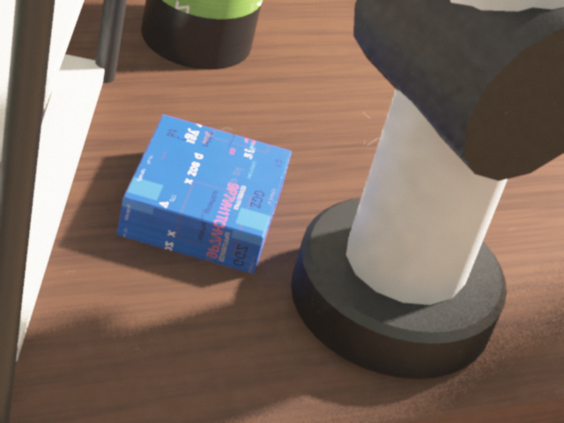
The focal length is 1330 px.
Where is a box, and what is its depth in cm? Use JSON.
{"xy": [204, 194], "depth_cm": 73.6}
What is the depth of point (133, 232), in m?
0.73
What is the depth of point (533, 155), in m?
0.62
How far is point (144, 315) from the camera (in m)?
0.70
